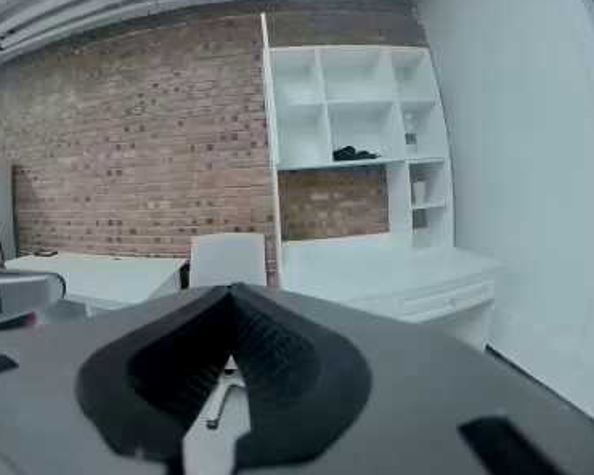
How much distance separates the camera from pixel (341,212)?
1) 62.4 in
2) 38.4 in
1) 62.4 in
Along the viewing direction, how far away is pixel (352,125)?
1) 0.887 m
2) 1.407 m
2) 1.407 m
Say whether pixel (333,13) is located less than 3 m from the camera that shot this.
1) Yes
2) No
1) Yes
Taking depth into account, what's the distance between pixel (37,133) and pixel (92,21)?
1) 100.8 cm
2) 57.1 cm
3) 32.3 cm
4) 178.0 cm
1) 100.8 cm
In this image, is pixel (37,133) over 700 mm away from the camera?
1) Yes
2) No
1) Yes
